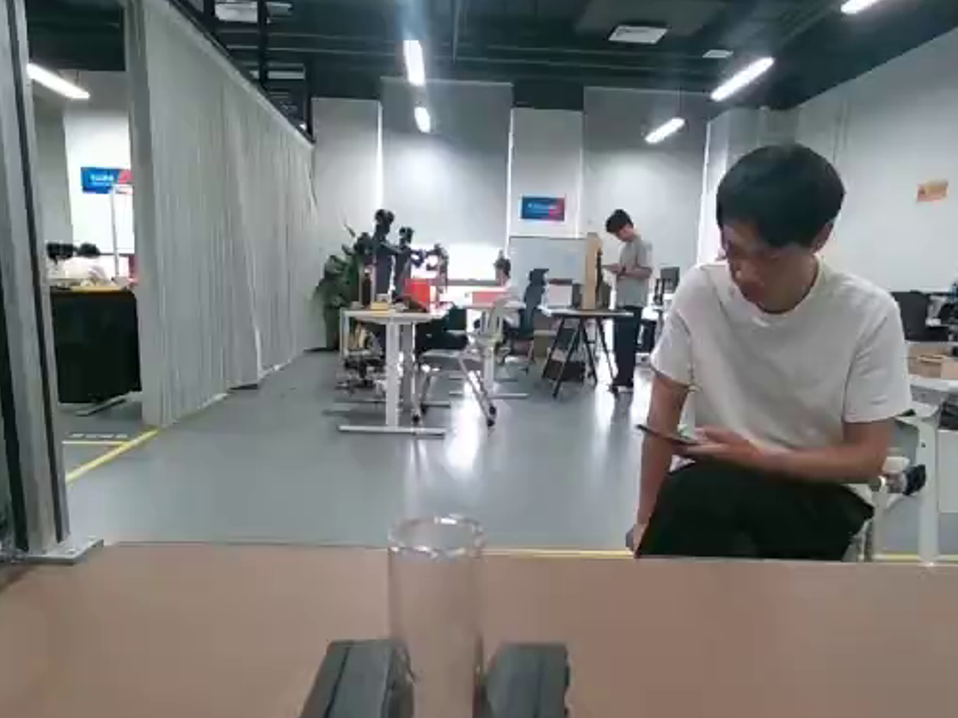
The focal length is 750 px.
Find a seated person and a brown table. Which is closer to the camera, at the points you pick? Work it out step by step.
Seated person: pixel (776, 361), depth ≈ 137.5 cm
Brown table: pixel (106, 670), depth ≈ 43.8 cm
Depths: 43.8 < 137.5
Closer to the camera: brown table
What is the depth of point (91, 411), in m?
4.839
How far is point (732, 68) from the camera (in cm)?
622.0
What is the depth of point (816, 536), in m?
1.375
